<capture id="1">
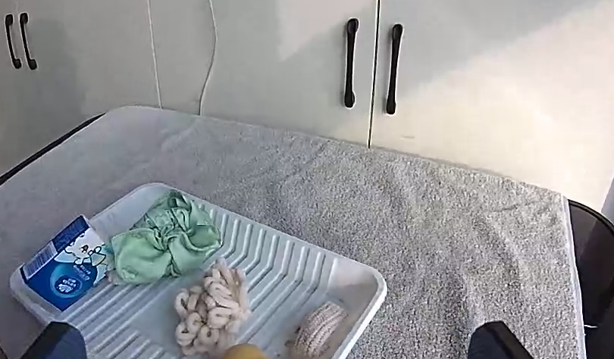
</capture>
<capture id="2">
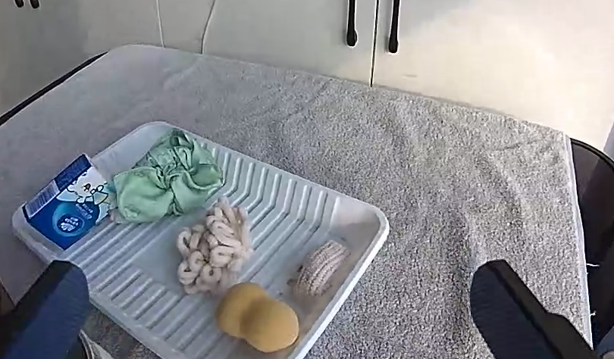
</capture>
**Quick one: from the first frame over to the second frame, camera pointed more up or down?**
down

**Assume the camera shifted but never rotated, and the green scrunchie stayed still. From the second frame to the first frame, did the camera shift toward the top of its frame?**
yes

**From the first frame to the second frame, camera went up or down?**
down

